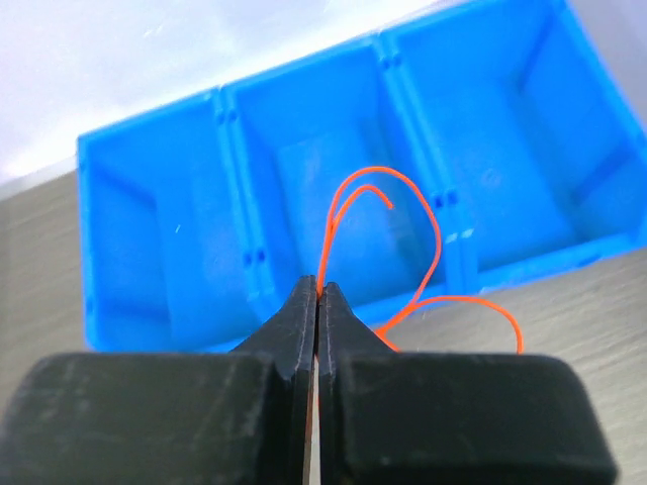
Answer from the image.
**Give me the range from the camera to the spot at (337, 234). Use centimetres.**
41.7 centimetres

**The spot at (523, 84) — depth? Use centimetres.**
40.6 centimetres

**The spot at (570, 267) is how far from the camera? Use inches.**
13.1 inches

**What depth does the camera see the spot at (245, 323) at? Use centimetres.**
40.6 centimetres

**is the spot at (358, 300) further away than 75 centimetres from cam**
no

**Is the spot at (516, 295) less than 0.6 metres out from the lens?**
yes

